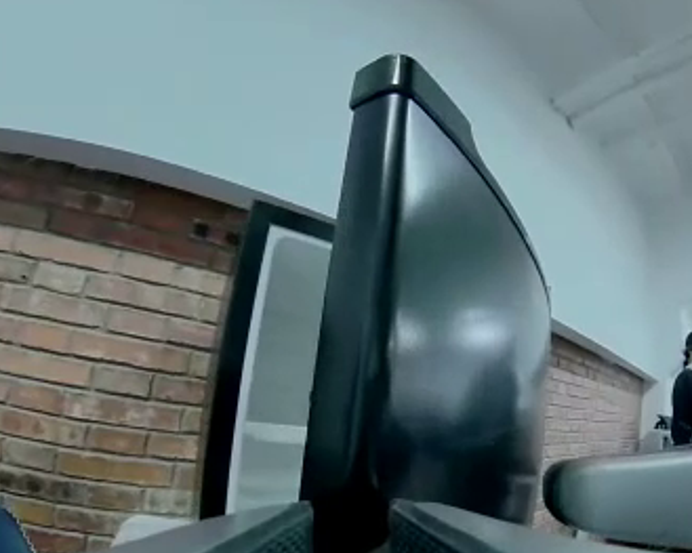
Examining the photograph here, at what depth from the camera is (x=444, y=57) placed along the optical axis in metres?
1.173

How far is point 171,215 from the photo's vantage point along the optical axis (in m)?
0.673

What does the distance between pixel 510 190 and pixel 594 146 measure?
1479 millimetres

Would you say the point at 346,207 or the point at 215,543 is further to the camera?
the point at 346,207

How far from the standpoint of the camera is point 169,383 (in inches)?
22.72

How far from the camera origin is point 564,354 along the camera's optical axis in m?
1.349

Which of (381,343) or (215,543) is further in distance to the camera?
(381,343)

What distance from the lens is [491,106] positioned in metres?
1.246

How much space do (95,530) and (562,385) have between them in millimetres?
1793

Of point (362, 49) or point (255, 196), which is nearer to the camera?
point (255, 196)

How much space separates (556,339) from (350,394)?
1593mm

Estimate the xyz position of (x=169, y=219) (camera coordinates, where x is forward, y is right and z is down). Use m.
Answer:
(0.669, -0.391, -0.138)

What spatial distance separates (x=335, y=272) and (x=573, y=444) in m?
1.825

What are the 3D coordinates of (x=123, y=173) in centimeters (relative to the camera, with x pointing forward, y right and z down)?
(59.9, -46.4, -23.6)

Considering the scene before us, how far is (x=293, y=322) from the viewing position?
0.297 metres

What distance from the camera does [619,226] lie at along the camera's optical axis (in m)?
1.816

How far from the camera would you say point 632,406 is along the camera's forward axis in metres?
1.816

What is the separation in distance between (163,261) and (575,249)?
164.3cm

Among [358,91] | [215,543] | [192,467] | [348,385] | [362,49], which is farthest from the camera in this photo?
[362,49]

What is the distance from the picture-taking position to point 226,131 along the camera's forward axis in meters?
0.653

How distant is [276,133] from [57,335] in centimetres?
62.9

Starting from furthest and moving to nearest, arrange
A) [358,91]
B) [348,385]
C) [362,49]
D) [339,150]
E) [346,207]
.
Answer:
[362,49]
[339,150]
[358,91]
[346,207]
[348,385]

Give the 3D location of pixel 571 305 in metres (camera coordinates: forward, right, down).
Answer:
(1.217, 0.976, 0.092)
